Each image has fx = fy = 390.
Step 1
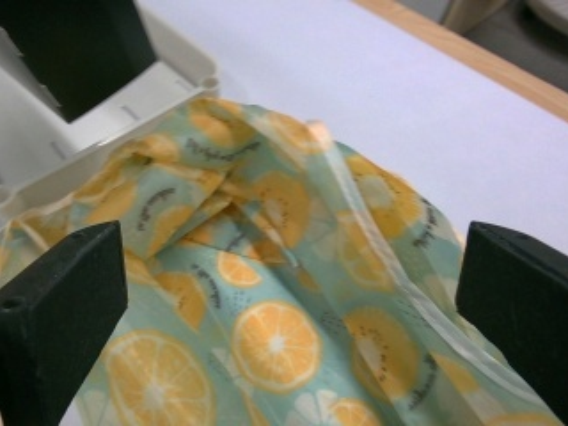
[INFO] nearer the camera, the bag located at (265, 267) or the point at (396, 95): the bag located at (265, 267)
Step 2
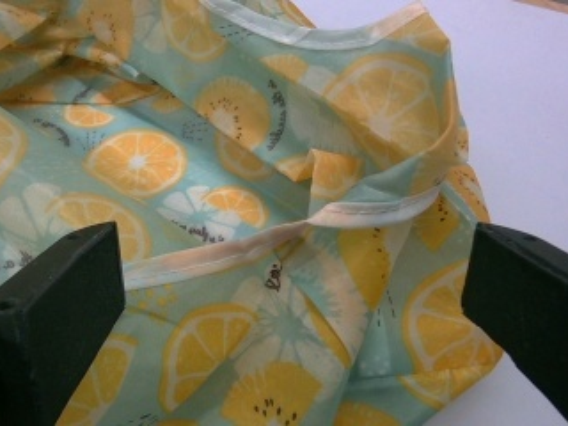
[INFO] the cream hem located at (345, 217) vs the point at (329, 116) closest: the cream hem located at (345, 217)
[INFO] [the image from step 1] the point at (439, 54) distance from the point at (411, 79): 6cm
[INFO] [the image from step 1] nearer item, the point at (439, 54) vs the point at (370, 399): the point at (370, 399)
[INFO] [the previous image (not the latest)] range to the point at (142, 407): 15cm
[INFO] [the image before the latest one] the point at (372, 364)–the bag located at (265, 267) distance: 9cm
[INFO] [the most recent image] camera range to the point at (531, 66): 29cm
